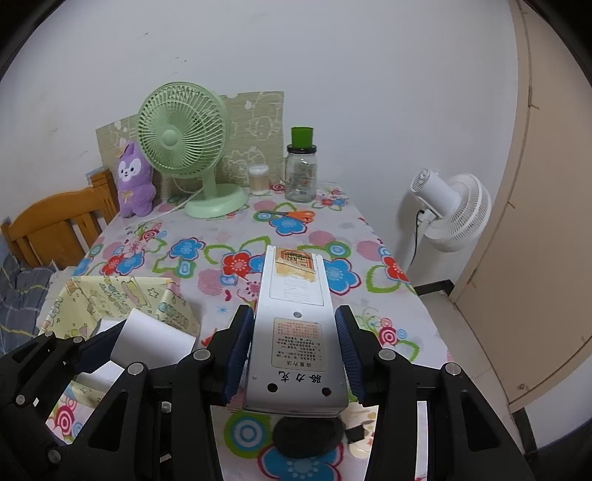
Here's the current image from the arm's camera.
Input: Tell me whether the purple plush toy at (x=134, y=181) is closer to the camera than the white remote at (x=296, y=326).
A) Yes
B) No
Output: B)
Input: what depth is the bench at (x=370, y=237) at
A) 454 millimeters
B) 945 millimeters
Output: A)
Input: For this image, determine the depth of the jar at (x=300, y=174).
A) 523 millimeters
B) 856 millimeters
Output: A)
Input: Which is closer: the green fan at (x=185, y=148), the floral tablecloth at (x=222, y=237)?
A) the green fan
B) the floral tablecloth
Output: A)
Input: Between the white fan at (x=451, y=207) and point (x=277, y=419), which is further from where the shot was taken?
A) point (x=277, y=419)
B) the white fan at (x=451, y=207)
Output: B)
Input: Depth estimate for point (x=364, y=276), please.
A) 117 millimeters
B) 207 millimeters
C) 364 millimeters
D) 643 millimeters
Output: C)
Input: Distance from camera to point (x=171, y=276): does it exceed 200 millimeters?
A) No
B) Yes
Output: B)
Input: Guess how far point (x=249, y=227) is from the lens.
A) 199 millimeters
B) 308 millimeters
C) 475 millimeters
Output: C)
